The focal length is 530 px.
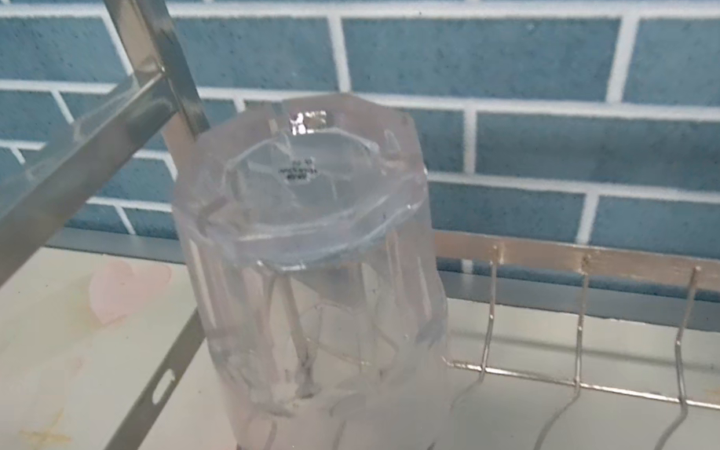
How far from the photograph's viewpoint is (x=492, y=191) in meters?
0.29

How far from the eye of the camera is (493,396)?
240 millimetres

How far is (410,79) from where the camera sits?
0.26m

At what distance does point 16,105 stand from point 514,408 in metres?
0.35

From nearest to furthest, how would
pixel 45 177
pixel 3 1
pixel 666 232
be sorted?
1. pixel 45 177
2. pixel 666 232
3. pixel 3 1

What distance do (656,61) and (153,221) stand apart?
318 mm

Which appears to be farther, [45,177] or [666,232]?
[666,232]

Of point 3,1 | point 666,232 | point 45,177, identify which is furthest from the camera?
point 3,1

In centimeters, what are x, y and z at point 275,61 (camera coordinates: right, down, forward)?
(-4.2, -7.5, 27.8)

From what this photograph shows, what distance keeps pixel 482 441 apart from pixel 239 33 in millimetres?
216

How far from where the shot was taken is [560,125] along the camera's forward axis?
9.94 inches

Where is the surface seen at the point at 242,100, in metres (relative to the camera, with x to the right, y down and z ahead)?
(-0.063, -0.061, 0.299)

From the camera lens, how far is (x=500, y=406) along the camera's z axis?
0.23 m

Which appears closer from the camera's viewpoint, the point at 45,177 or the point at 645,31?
the point at 45,177

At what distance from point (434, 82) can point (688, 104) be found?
111mm

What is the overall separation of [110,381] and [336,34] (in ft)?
0.66

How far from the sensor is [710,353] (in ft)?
0.80

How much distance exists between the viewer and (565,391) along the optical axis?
0.24 m

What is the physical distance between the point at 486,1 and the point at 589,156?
0.279ft

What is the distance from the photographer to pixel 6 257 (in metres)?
0.12

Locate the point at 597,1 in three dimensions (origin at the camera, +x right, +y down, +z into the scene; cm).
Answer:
(9.5, -8.2, 21.8)

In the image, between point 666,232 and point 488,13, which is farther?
point 666,232

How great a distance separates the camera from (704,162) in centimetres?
24.3
